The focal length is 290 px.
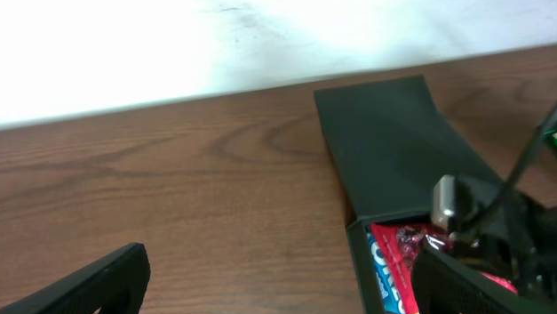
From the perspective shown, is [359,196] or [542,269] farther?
[359,196]

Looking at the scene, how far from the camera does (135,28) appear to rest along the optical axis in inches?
16.06

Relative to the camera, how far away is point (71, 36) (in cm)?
40.4

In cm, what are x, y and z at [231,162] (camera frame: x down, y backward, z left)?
(0.9, -46.5, 7.6)

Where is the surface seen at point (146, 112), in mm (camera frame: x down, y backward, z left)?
(-78, -503, 232)

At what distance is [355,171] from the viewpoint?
0.405 m

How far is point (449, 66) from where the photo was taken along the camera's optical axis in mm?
525

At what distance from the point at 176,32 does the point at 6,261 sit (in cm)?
41.4

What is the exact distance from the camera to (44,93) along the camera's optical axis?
48.3 centimetres

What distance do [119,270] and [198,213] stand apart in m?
0.369

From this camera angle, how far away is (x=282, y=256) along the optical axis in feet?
1.348

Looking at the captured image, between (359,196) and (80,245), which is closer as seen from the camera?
(359,196)

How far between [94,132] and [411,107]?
1.786 feet

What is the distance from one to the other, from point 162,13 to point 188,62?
89 mm

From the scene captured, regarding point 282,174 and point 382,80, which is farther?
point 382,80

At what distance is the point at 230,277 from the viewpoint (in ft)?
1.320

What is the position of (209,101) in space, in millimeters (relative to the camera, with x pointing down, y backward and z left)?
(-97, -508, 122)

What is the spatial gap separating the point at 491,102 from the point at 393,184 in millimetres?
278

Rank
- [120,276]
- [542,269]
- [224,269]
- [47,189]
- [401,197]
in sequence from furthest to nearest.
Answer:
1. [47,189]
2. [224,269]
3. [401,197]
4. [542,269]
5. [120,276]

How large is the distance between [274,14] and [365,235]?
13.02 inches

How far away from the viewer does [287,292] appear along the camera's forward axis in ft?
1.294

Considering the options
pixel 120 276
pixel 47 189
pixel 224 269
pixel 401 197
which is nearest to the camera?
pixel 120 276

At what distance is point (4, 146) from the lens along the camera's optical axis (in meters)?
0.485
